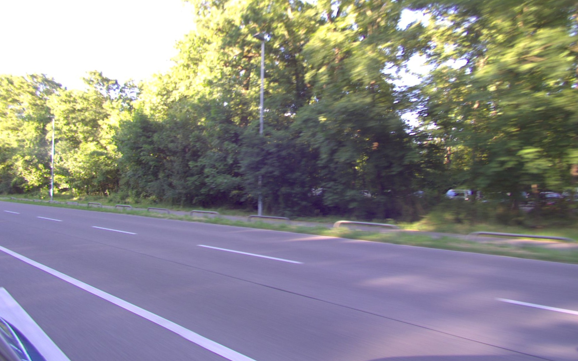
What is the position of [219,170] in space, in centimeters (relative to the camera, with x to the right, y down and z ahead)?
(-414, -57, 1947)

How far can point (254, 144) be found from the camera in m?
14.9

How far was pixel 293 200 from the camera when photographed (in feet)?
48.7

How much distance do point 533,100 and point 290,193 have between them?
29.3ft

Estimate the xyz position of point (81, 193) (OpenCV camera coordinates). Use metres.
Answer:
(-21.88, 1.38, 33.86)

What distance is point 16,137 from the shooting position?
158ft

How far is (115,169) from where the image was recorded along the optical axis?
101 ft

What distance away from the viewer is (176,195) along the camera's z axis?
822 inches

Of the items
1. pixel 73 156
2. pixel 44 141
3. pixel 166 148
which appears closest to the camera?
pixel 166 148

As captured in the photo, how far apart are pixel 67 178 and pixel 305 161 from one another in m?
30.6

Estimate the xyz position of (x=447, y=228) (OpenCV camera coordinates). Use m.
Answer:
(5.35, 1.59, 11.28)

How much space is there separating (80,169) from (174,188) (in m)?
15.0

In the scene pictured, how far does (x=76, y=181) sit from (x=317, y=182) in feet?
95.1

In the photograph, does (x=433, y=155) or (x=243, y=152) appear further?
(x=243, y=152)

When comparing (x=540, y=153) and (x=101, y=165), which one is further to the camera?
(x=101, y=165)

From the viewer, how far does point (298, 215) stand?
1561cm

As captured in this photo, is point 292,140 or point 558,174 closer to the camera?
point 558,174

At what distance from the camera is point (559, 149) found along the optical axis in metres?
9.87

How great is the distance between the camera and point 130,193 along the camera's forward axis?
26662mm

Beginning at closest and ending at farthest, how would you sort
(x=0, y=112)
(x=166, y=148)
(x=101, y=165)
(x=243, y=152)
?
1. (x=243, y=152)
2. (x=166, y=148)
3. (x=101, y=165)
4. (x=0, y=112)

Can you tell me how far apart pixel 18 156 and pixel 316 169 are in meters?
43.0

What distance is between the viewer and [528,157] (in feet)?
32.6

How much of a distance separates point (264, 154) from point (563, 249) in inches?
409
